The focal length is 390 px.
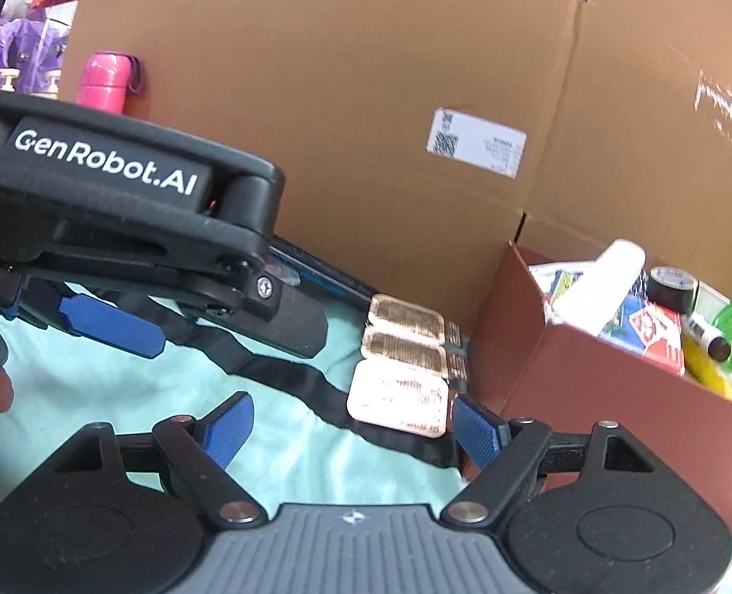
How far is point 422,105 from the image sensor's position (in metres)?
0.228

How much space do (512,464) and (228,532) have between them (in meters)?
0.056

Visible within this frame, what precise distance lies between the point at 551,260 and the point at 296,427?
0.196 m

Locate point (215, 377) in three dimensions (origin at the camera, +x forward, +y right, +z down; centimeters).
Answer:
(21.7, -9.1, 4.8)

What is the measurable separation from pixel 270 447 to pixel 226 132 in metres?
0.228

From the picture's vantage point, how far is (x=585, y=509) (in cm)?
5.2

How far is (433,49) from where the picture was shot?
0.212m

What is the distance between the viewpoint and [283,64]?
237mm

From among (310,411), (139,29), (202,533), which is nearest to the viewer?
(202,533)

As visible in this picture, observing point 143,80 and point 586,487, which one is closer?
point 586,487

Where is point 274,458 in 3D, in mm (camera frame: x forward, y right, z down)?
(175, -45, 79)

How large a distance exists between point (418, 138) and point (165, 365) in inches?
8.46

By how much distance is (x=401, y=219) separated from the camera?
0.848 ft

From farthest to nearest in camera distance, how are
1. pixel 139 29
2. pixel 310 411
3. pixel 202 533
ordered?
1. pixel 139 29
2. pixel 310 411
3. pixel 202 533

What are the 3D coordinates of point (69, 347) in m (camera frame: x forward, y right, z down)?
(0.191, -0.187, 0.030)

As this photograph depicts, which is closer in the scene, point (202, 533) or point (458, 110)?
point (202, 533)

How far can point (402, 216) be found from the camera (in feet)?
0.845

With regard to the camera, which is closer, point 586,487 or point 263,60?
point 586,487

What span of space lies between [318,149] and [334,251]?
7.4 centimetres

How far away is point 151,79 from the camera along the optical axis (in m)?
0.276

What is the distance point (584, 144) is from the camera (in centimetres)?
21.1

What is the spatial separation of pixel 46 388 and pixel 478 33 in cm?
33.7

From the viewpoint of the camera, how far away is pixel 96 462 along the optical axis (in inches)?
2.66
